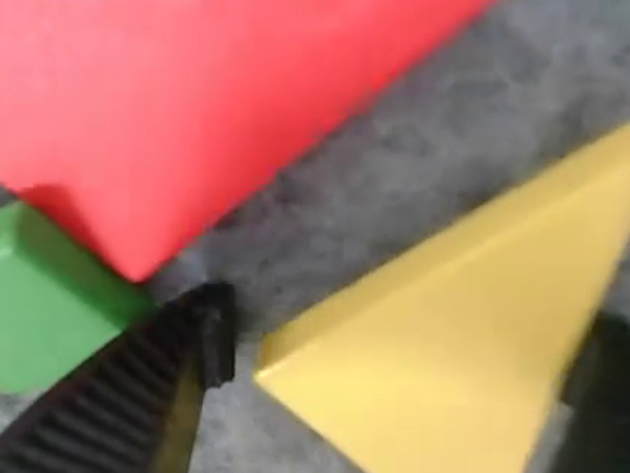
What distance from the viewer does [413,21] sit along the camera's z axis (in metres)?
0.08

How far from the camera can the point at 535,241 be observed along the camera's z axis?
0.10 metres

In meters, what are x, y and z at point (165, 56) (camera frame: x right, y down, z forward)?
(-0.019, -0.023, 0.086)

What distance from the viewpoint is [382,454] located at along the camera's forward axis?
0.13 m

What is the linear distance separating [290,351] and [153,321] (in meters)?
0.02

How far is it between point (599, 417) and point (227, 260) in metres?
0.06

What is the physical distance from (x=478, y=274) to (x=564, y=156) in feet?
0.07

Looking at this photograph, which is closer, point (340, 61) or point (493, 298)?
point (340, 61)

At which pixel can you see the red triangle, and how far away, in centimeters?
(138, 80), 8.9 centimeters

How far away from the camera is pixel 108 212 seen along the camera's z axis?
0.336 feet

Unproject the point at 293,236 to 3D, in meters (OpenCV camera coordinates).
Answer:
(-0.003, 0.000, 0.111)

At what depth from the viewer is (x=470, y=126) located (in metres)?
0.10

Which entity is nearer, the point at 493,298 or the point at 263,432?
the point at 493,298

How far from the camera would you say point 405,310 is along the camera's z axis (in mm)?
109

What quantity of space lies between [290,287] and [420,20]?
5.3cm

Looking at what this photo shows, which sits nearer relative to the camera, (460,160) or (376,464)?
(460,160)

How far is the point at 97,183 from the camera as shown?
99 millimetres

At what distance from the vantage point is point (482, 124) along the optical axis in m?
0.10

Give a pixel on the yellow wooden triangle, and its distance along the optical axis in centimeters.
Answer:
(472, 324), 11.0 centimeters
